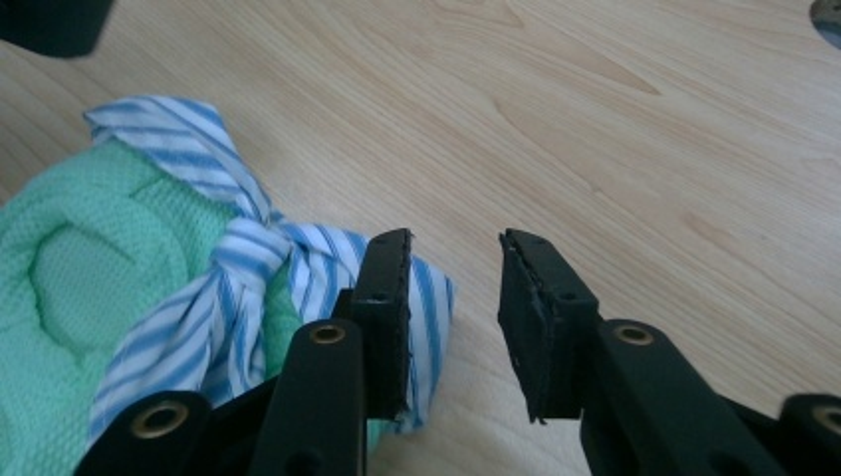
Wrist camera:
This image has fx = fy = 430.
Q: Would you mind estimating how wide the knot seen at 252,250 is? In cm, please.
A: ~2.1 centimeters.
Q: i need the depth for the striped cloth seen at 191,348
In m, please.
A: ~0.113 meters.
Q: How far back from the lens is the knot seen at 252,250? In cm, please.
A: ~13.5 centimeters.
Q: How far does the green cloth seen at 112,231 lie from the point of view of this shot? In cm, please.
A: ~13.8 centimeters.
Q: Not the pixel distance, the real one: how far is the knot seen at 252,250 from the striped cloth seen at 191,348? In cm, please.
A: ~3.4 centimeters.
